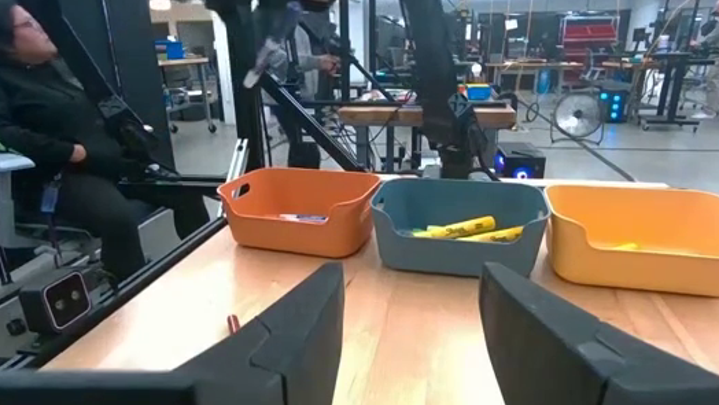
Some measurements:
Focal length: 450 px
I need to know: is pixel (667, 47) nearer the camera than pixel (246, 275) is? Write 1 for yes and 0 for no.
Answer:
0
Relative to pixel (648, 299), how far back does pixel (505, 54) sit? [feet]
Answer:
10.6 feet
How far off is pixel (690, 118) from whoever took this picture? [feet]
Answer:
12.6 feet
